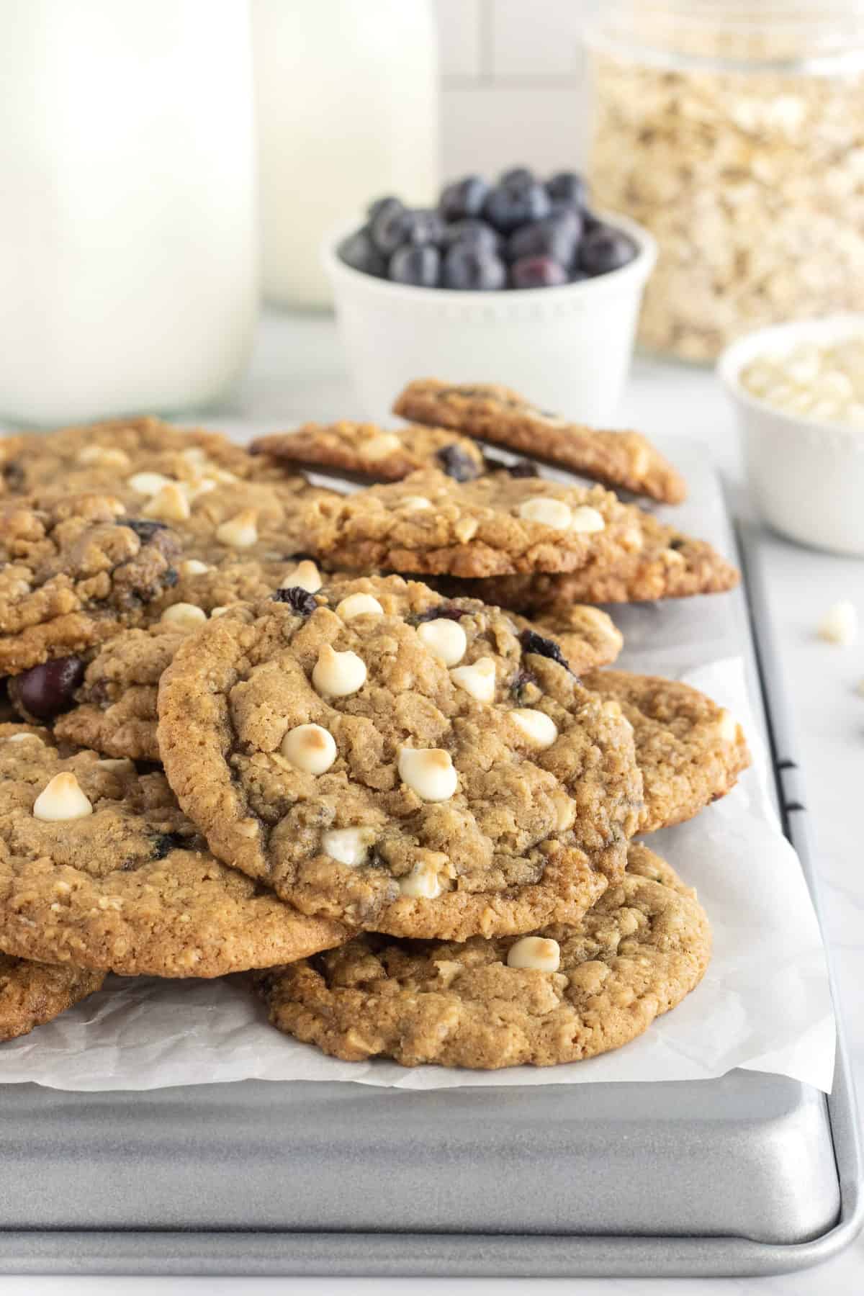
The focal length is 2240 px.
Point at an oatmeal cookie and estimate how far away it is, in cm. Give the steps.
Pixel: (399, 765)
Endpoints: (158, 695), (632, 827)
Size in pixels = sqrt((632 - 158)^2 + (827 - 695)^2) = 492 px
True size ≈ 9.2 cm
Distance = focal length * true size / size in pixels = 2240 * 9.2 / 492 = 41.9 cm
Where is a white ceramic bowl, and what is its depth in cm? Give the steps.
Pixel: (495, 335)
Endpoints: (340, 330), (632, 335)
Size in pixels = sqrt((632 - 340)^2 + (335 - 330)^2) = 292 px
True size ≈ 7.8 cm
Distance = focal length * true size / size in pixels = 2240 * 7.8 / 292 = 59.8 cm
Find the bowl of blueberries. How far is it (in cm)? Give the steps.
Pixel: (492, 291)
Endpoints: (335, 289), (640, 294)
Size in pixels = sqrt((640 - 335)^2 + (294 - 289)^2) = 305 px
True size ≈ 8.2 cm
Distance = focal length * true size / size in pixels = 2240 * 8.2 / 305 = 60.2 cm
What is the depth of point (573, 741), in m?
0.428
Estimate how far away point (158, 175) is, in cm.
58.2
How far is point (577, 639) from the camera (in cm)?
46.5
